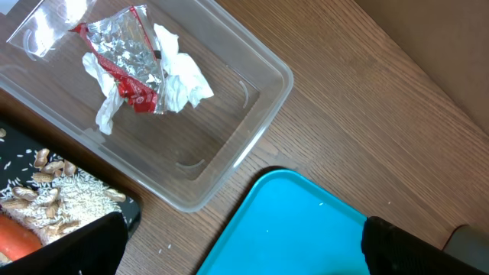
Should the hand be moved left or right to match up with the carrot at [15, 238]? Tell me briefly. The carrot at [15, 238] is positioned to the gripper's left.
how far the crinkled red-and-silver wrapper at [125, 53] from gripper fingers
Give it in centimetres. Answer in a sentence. From the end effector fingertips to the crinkled red-and-silver wrapper at [125, 53] it is 25.7 centimetres.
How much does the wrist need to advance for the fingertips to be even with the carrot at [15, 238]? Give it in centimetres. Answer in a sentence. Depth-wise, along the approach, the carrot at [15, 238] lies in front of the fingers by 13.2 centimetres.
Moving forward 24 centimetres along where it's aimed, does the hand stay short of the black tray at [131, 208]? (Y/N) N.
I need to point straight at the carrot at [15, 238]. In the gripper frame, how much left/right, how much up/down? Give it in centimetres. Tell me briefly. You'd move 26.5 centimetres left and 15.7 centimetres down.
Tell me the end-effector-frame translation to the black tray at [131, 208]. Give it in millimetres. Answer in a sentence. The gripper should go 148 millimetres left, 151 millimetres down and 177 millimetres forward.
